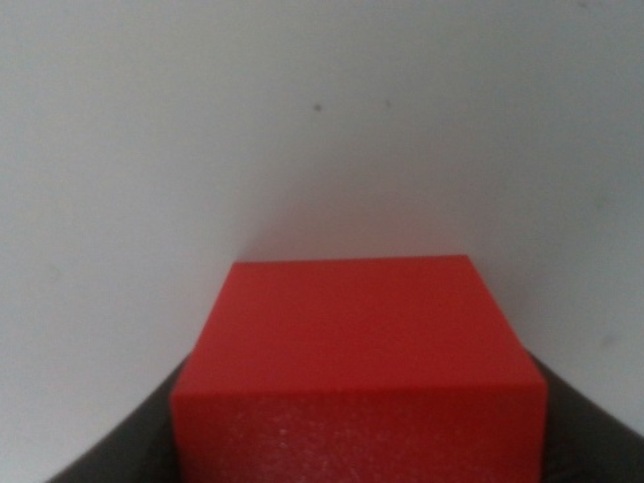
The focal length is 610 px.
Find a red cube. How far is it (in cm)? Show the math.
Pixel: (361, 380)
Edge pixels: (183, 369), (535, 369)
Size in the image = 535 − 183 = 352 px
Actual size ≈ 5.1 cm
Depth = focal length × actual size / size in the image = 610 × 5.1 / 352 = 8.8 cm
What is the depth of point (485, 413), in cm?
8.5
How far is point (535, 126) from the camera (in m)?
0.128
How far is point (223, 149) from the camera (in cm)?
13.1
